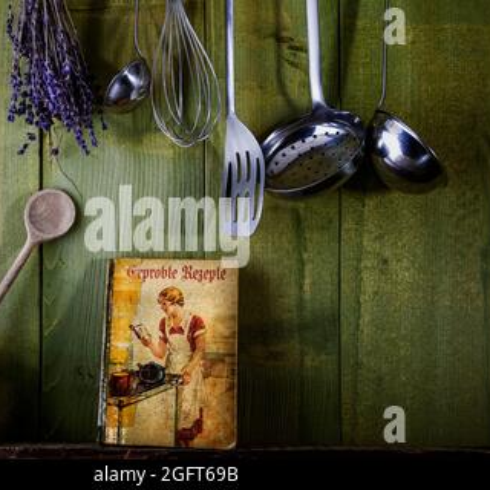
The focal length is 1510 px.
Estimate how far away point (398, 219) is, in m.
1.549
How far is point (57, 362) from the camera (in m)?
1.547
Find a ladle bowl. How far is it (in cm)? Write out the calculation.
Position in the image: (403, 156)
Edges: (372, 120), (431, 189)
Apparent size = √((431 − 372)² + (189 − 120)²) = 91 px
Real size ≈ 8.9 cm
Distance from the camera = focal length × real size ÷ apparent size = 1510 × 8.9 ÷ 91 = 147.7 cm
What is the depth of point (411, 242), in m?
1.548
